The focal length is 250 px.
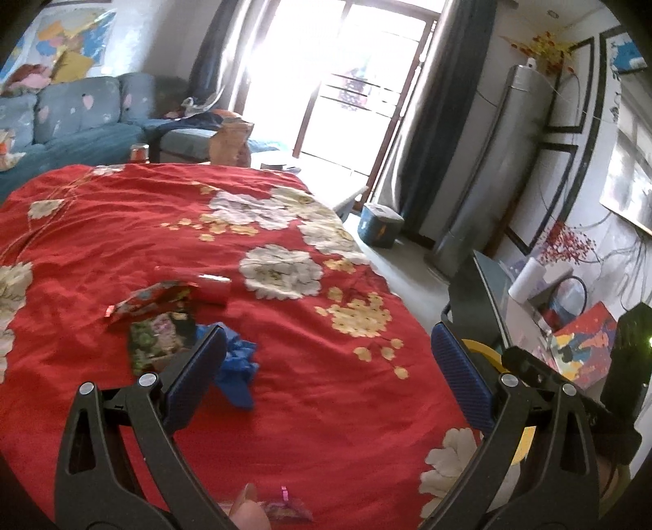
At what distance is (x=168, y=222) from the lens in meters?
0.33

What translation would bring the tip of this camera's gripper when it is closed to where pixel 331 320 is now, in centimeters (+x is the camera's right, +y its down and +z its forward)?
(0.7, 3.4, 14.9)

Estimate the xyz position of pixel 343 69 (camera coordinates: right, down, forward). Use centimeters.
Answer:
(16.2, -179.2, 187.0)

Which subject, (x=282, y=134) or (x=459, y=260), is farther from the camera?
(x=282, y=134)

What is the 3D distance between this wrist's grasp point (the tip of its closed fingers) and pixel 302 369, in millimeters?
109

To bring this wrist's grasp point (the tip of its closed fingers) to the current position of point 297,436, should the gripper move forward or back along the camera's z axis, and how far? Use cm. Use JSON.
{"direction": "forward", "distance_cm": 2.9}

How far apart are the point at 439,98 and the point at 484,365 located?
78.25 inches

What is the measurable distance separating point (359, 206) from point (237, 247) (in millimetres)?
2095

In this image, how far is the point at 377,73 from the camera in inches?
71.03

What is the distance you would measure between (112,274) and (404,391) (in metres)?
0.34

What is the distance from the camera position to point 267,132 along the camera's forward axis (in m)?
2.27

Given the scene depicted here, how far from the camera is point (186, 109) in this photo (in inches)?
72.57

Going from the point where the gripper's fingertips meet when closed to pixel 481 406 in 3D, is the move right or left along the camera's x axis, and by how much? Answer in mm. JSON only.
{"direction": "right", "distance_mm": 52}

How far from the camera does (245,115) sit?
2.30 metres

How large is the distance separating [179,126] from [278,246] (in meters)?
1.91

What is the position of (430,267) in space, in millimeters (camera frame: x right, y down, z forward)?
(805, 57, 1816)

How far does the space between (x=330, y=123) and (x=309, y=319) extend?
7.630 feet

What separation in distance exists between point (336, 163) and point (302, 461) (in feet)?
8.00

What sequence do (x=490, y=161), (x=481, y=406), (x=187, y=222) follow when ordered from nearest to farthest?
(x=481, y=406) → (x=187, y=222) → (x=490, y=161)

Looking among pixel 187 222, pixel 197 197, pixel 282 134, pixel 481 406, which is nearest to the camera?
pixel 481 406

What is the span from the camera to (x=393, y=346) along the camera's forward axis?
27.0cm

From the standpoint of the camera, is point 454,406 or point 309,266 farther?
point 309,266

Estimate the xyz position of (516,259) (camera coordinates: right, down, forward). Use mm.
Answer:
(1242, -4, 1292)

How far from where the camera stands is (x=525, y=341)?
614mm

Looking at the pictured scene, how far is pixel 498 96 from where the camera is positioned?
4.275ft

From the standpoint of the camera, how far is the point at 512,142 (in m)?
1.21

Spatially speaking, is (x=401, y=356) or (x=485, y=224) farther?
(x=485, y=224)
